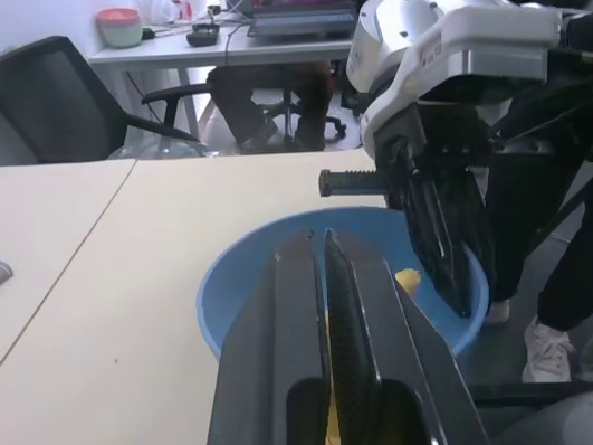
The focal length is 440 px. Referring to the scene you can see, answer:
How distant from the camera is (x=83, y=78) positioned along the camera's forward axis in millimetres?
1122

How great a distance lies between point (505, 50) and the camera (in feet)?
0.534

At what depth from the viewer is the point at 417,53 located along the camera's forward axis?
19.0 cm

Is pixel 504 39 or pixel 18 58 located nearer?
pixel 504 39

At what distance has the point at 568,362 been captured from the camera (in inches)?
41.29

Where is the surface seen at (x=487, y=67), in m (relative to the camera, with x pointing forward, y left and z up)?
(0.162, -0.070, 0.057)

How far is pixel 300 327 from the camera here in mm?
64

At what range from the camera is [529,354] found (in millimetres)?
1088

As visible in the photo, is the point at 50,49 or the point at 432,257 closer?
the point at 432,257

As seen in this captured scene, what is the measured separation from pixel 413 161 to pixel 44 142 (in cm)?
98.0

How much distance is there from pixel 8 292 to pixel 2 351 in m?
0.088

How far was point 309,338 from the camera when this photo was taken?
63 mm

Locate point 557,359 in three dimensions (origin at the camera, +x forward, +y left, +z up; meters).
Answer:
(1.043, -0.617, -0.324)

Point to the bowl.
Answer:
[242, 295]

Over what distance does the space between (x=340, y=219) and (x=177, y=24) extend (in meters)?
1.638

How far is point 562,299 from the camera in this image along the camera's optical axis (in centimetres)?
101.3

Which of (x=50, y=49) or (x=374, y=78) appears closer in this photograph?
(x=374, y=78)

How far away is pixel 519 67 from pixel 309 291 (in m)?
0.141
